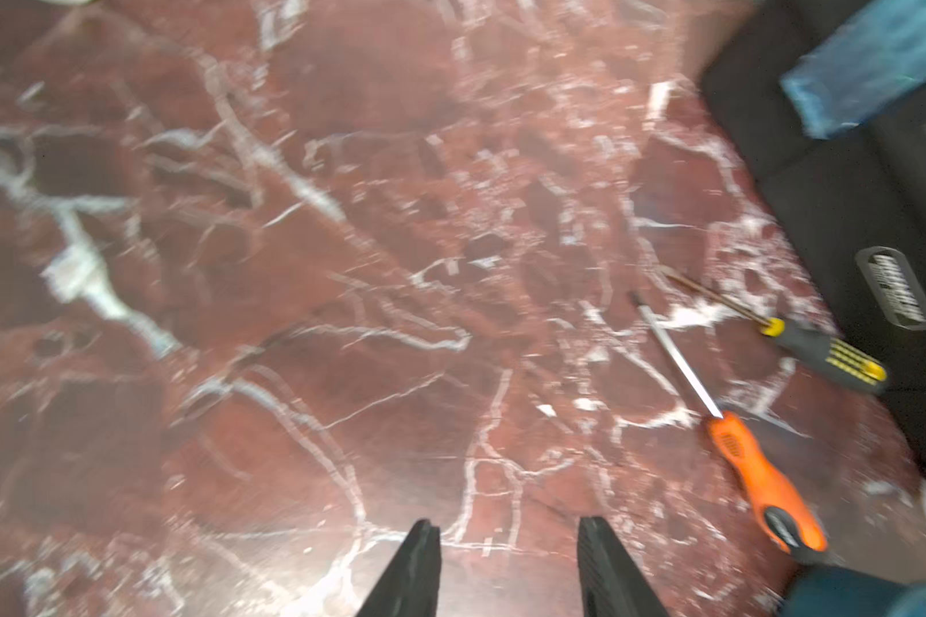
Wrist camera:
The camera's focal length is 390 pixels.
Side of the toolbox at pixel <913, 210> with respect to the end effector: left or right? Right
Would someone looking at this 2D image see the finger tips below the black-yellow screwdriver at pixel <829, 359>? Yes
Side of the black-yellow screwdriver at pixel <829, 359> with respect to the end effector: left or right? Right
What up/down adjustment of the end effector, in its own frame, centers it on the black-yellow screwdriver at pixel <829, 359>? 6.6 centimeters down
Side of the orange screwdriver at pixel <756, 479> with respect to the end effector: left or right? Right
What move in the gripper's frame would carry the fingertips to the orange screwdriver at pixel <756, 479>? 16.0 centimeters right / 11.3 centimeters down / 11.5 centimeters forward
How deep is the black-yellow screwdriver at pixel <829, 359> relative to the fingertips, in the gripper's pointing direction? Approx. 17.3 centimeters
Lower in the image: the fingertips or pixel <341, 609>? Pixel <341, 609>
